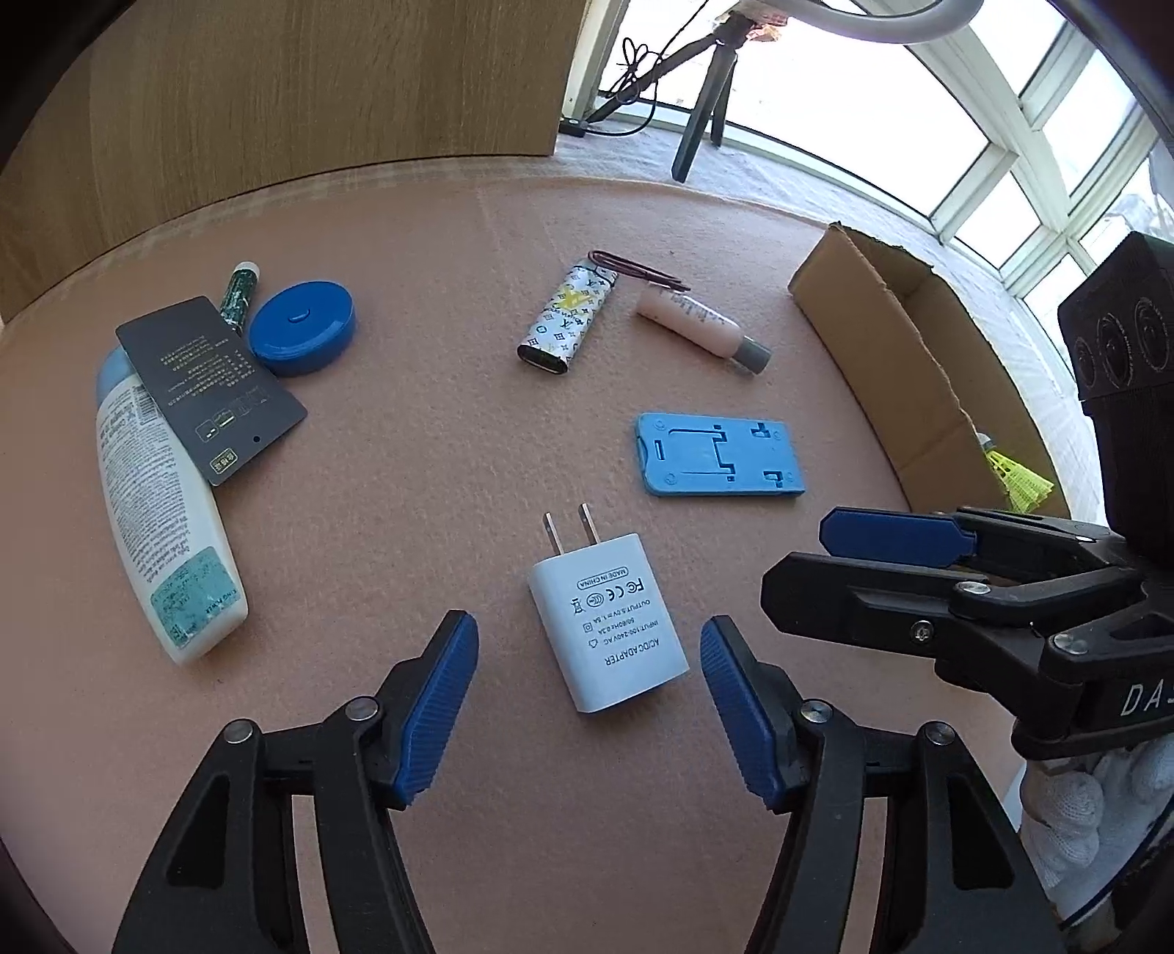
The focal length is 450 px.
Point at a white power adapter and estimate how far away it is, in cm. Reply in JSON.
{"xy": [596, 597], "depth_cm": 12.8}
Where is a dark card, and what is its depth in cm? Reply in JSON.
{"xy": [218, 398], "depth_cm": 12.6}
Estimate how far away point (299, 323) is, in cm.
15.0
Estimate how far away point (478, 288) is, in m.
0.198
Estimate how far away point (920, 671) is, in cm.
17.5
